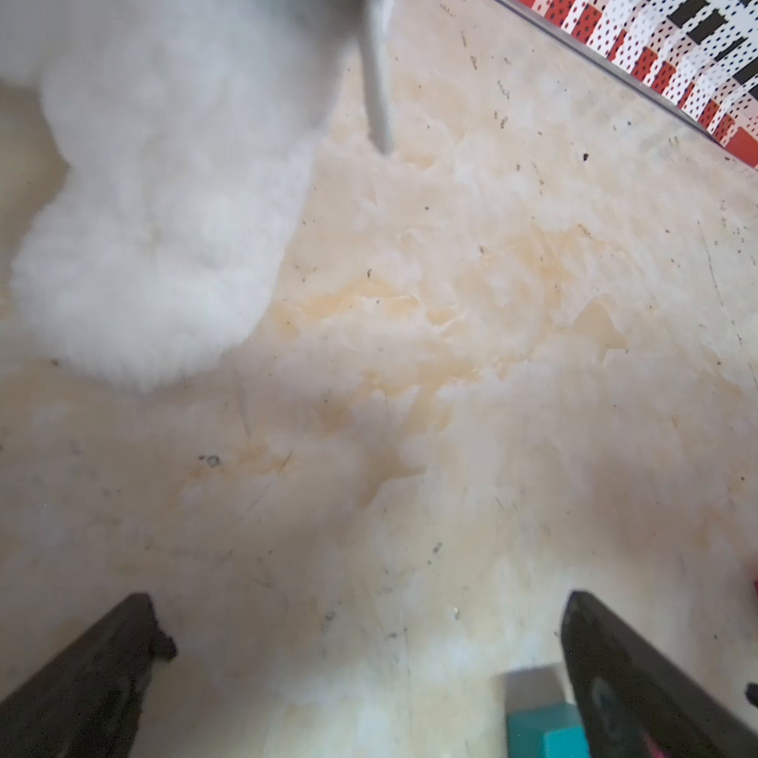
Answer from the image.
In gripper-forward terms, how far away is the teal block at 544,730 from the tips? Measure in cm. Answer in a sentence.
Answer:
The gripper's remaining advance to be level with the teal block at 544,730 is 0.6 cm.
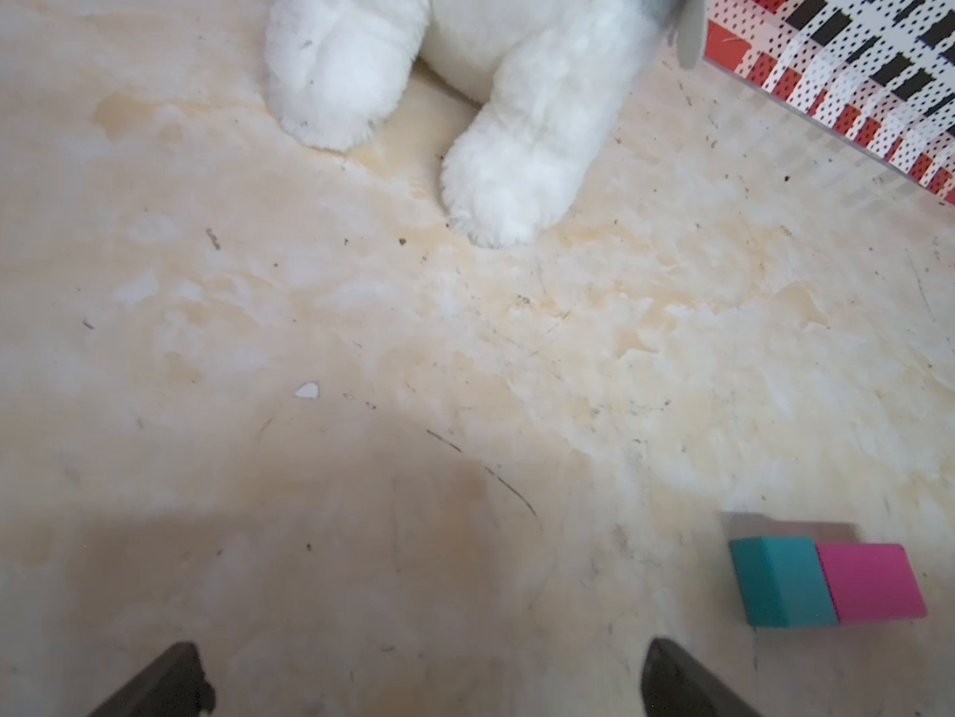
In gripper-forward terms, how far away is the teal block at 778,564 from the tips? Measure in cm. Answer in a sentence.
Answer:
The gripper's remaining advance to be level with the teal block at 778,564 is 6.6 cm.
